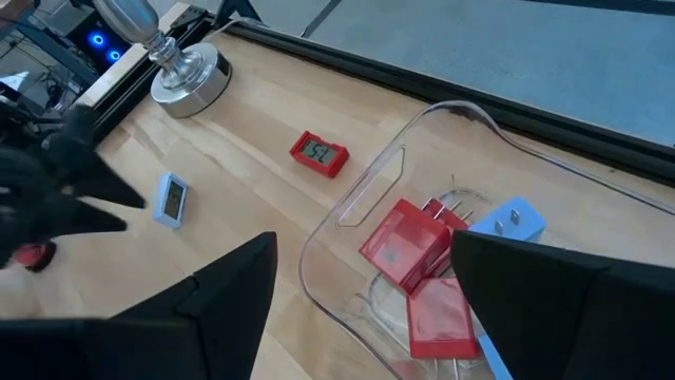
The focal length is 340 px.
Prompt: Is the lilac-blue block at <512, 224> less than 40 centimeters away from the gripper tips or not? Answer yes or no.
Response: Yes.

